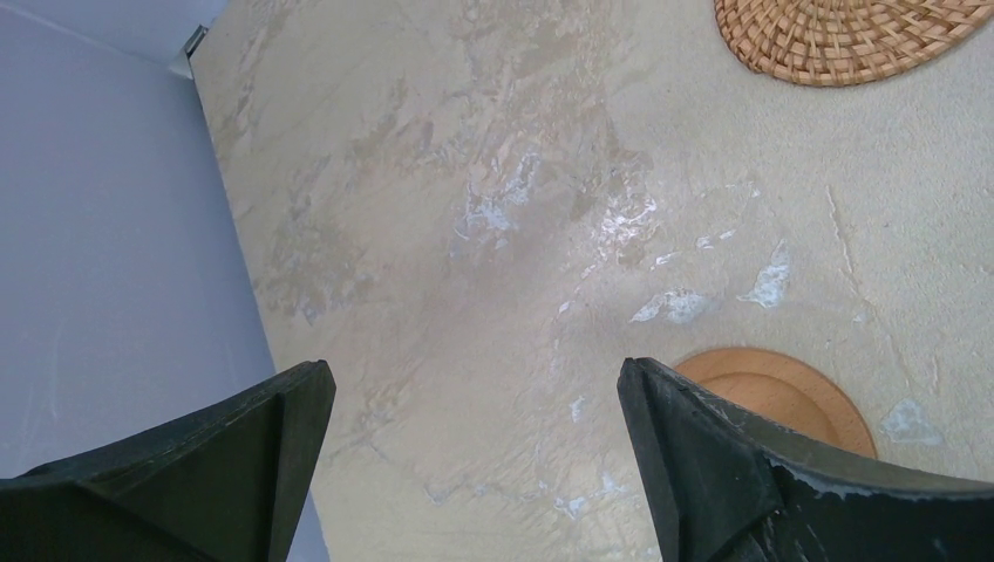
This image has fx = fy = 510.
1. Picture-wise, does getting the orange-brown wooden coaster @ (761, 379) to the woven disc @ (812, 41) require moving it down or up?
up
2. For the gripper to distance itself from the woven disc @ (812, 41), does it need to move left or right?
left
3. As pictured, are the gripper fingers to the left or the right of the orange-brown wooden coaster @ (761, 379)?
left
4. Will the fingertips go beyond the orange-brown wooden coaster @ (761, 379) if the gripper is pushed forward 0.054 metres? (Y/N)
Y
